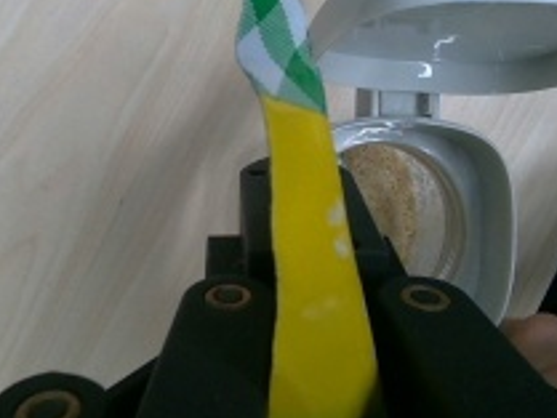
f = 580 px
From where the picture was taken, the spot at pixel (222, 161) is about 27.1 cm away.
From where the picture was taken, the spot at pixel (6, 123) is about 25.2 cm away.
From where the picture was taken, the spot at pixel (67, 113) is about 25.6 cm away.
